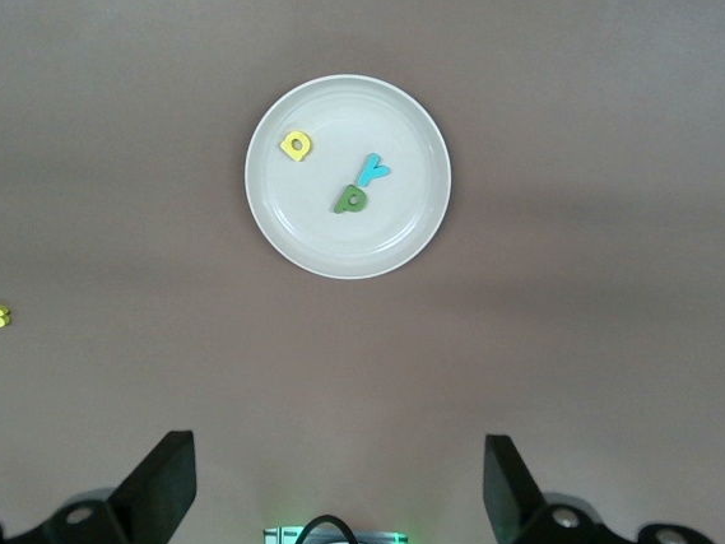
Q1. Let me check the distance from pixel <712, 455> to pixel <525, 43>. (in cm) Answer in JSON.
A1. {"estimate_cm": 55.3}

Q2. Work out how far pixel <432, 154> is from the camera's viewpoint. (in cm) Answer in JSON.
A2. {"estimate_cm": 47.3}

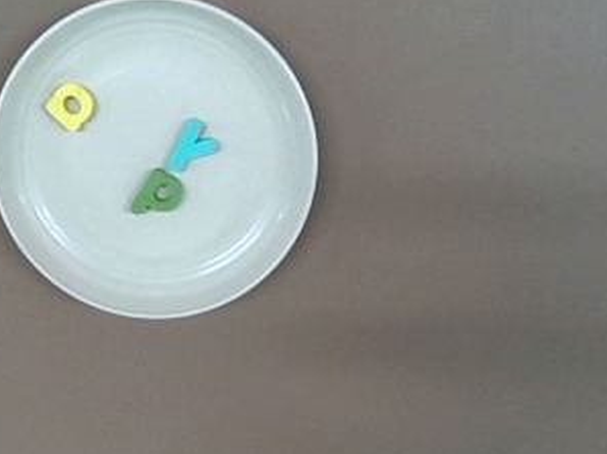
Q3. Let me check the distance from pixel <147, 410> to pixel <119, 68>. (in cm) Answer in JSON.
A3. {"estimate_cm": 23.6}

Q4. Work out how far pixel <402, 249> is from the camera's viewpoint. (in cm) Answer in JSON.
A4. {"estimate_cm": 53.3}

